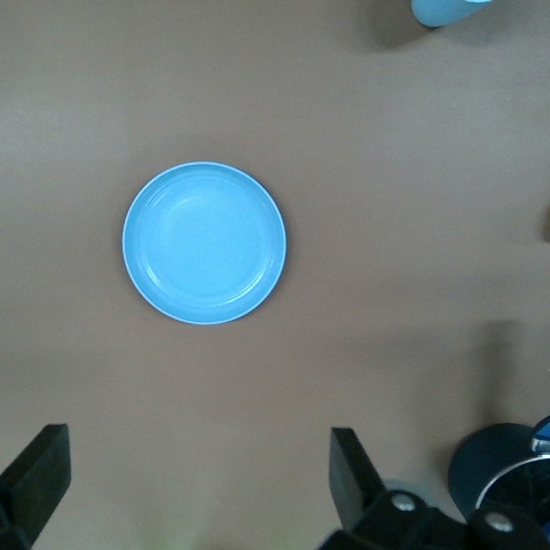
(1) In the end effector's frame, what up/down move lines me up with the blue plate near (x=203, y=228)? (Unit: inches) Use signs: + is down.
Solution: -2.9
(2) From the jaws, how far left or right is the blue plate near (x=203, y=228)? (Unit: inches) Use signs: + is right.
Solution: -0.9
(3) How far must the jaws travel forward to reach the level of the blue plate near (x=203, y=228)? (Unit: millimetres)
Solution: 403
